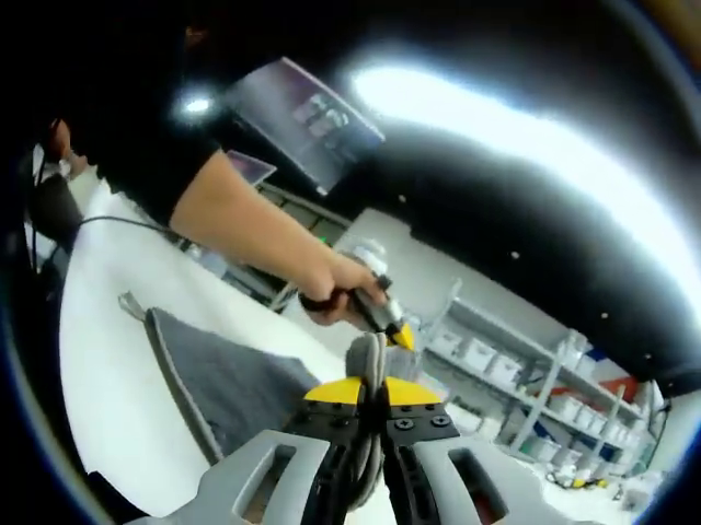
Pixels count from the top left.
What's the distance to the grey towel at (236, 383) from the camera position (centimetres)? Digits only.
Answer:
19.4
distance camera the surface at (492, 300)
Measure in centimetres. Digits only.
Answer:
311.0
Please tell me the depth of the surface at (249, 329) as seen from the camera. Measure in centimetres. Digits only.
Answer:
44.9
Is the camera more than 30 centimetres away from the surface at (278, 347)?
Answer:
yes
